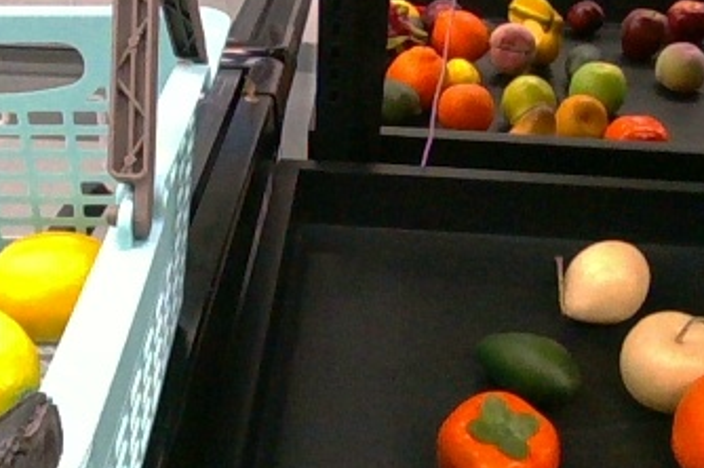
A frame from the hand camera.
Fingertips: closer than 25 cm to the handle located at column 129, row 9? Yes
